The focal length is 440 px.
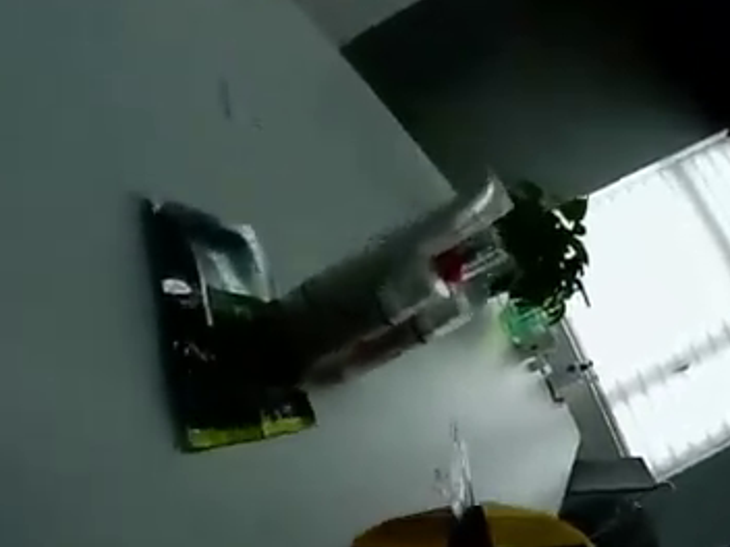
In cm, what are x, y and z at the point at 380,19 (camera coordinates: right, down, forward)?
(2.0, -178.5, 272.2)

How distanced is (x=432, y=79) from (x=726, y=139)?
217.8 cm

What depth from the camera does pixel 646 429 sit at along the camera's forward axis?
6.546ft

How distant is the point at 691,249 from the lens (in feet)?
6.801

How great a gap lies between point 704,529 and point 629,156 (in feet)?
7.843

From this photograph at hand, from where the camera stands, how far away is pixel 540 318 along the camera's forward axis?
128.1cm

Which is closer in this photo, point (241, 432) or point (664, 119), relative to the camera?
point (241, 432)

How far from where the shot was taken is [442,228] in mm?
268

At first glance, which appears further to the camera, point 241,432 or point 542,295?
point 542,295

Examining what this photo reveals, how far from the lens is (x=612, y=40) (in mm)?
2505

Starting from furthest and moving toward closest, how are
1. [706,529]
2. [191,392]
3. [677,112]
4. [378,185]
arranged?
1. [677,112]
2. [706,529]
3. [378,185]
4. [191,392]

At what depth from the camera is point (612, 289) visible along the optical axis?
7.472 ft

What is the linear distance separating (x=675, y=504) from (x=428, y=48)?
366.2 centimetres

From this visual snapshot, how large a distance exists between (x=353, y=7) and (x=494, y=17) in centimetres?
118.5

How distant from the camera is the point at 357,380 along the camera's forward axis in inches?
14.80

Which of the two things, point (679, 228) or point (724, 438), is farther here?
point (679, 228)

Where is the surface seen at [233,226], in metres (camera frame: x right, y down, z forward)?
(-0.102, -0.036, 0.324)

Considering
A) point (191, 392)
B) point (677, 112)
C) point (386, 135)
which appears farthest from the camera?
point (677, 112)

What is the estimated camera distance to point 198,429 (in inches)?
8.07

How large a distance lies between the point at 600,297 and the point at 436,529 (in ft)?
8.517

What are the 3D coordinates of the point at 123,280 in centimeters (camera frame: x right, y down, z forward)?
(-13.3, 0.1, 21.2)

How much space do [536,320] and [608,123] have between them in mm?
1919

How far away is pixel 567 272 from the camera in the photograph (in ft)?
3.574
